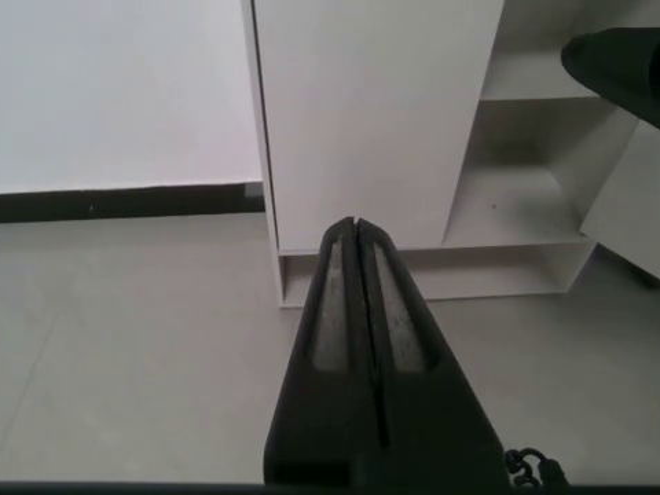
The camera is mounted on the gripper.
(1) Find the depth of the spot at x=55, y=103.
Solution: 68.1 cm
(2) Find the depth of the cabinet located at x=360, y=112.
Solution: 47.5 cm
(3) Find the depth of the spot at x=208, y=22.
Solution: 62.9 cm
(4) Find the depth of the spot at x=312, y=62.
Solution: 43.5 cm
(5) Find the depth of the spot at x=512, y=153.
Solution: 74.6 cm
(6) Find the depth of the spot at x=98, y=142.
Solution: 72.9 cm
